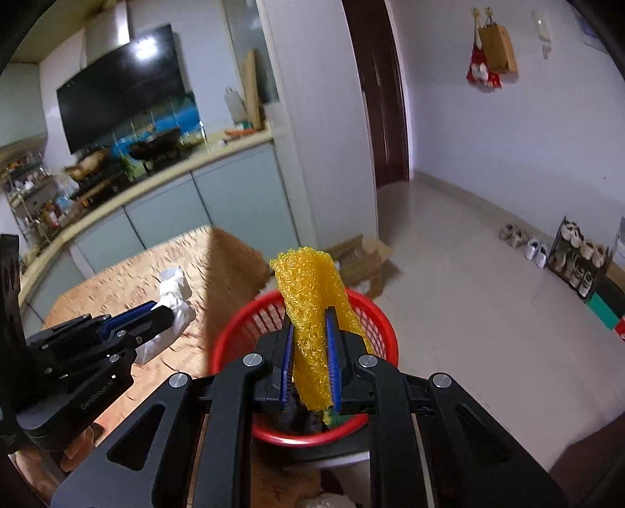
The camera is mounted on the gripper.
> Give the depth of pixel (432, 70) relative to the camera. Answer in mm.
approximately 1260 millimeters
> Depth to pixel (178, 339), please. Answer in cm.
approximately 27.1 centimeters
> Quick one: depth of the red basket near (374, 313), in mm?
approximately 261 millimeters
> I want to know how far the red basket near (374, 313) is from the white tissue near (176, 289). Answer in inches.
approximately 8.1 inches
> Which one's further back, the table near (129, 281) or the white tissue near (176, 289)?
the table
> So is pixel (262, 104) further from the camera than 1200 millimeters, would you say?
nope
